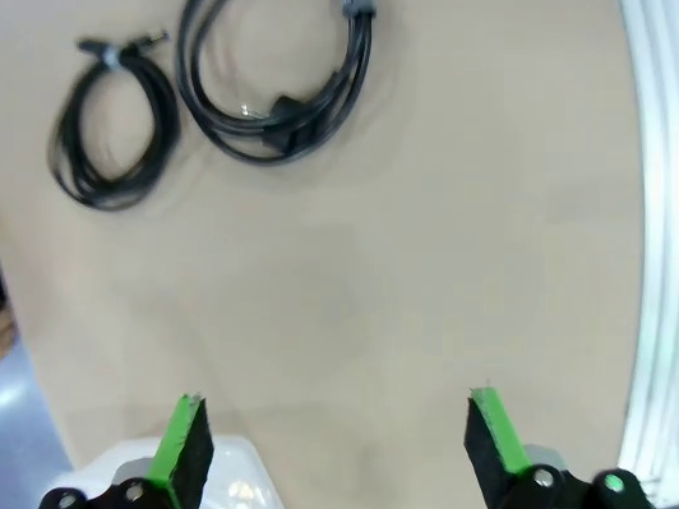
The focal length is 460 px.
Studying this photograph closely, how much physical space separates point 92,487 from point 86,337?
0.506ft

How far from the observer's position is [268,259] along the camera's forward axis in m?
0.348

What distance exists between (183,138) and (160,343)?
0.591 feet

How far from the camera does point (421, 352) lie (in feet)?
1.134

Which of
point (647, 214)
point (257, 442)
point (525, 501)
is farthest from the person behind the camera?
point (647, 214)

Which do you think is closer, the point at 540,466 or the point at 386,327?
the point at 540,466

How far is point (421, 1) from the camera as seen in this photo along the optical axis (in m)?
0.284

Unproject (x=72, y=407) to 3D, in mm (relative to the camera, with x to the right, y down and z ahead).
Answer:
(-295, 164, 431)

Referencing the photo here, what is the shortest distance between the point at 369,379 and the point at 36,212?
346 millimetres

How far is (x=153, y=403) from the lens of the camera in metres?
0.404

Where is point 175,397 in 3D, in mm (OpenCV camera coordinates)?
(-153, 131, 397)

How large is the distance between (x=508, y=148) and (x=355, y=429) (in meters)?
0.255

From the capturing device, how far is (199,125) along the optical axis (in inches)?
12.49

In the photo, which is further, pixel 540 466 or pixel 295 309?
pixel 295 309

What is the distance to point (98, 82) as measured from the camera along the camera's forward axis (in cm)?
33.5

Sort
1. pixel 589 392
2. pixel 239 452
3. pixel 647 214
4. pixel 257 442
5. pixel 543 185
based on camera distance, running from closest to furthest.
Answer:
pixel 543 185
pixel 589 392
pixel 239 452
pixel 257 442
pixel 647 214

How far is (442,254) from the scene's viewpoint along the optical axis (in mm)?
325

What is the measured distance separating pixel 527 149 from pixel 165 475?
0.292 meters

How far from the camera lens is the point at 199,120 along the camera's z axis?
31.2cm

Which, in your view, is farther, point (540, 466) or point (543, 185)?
point (543, 185)

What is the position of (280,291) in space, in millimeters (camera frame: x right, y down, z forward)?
(-46, 28, 353)

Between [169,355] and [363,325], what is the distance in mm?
178

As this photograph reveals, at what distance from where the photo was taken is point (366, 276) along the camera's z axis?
0.339 metres
